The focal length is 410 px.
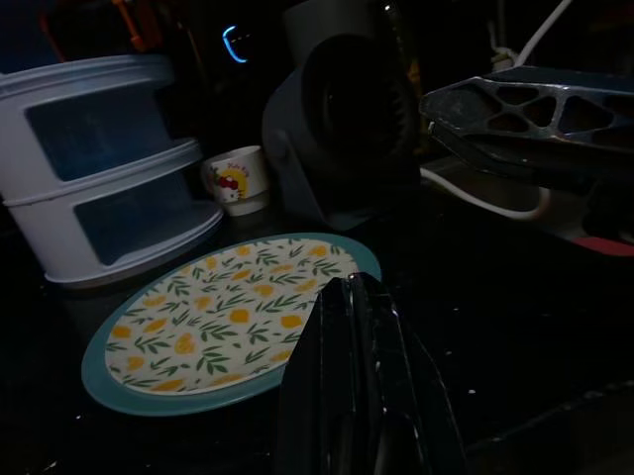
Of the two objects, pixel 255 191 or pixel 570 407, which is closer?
pixel 570 407

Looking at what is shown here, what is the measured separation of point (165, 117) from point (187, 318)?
0.410 metres

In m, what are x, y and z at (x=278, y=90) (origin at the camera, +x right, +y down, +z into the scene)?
(-0.044, -0.151, 0.418)

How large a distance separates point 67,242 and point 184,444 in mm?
312

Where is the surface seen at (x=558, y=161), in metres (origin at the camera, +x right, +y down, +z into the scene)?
(0.075, -0.023, 0.125)

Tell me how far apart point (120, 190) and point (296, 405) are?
412 millimetres

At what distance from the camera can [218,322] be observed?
0.292m

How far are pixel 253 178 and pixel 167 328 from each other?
0.283 meters

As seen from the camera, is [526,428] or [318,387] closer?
[318,387]

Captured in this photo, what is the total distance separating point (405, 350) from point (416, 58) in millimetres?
607

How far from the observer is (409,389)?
2.63 inches

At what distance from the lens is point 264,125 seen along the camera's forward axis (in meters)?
0.439

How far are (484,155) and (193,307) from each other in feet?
0.847

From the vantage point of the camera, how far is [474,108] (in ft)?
0.438

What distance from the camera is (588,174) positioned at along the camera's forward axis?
0.405 ft

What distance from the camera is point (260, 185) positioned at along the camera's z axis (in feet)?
1.814

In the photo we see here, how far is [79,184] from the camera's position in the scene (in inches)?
15.92

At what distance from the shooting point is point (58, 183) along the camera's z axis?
15.73 inches

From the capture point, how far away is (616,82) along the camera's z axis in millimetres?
113

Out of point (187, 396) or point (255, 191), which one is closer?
point (187, 396)

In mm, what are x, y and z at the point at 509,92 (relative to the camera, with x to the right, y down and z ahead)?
(59, -45, 125)

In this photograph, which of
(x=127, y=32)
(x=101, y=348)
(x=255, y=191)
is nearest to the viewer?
(x=101, y=348)

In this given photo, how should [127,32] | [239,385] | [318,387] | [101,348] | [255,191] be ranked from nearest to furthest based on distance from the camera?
[318,387], [239,385], [101,348], [127,32], [255,191]
